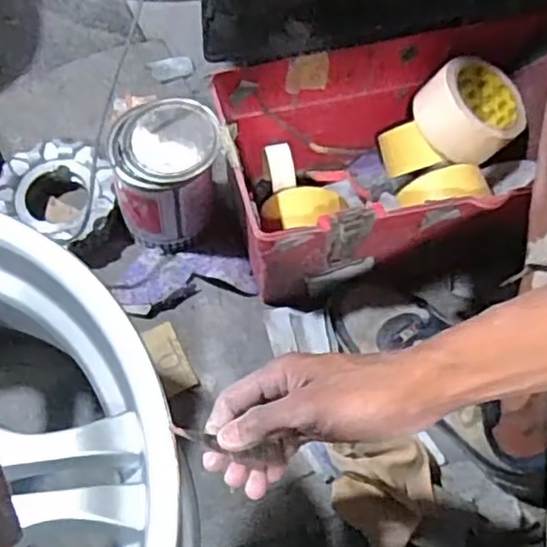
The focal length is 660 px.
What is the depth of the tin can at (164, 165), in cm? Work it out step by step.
Opposite edges: (168, 98), (167, 251)
Real size ≈ 16.3 cm
Size in the image = sqrt((168 - 167)^2 + (251 - 98)^2) = 153 px
Depth = focal length * real size / size in the image = 660 * 16.3 / 153 = 70.3 cm
